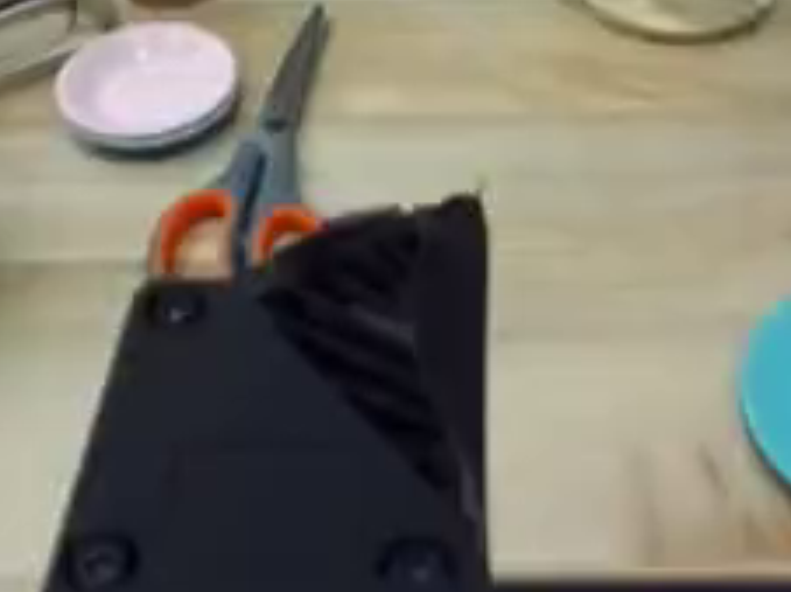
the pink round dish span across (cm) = 8
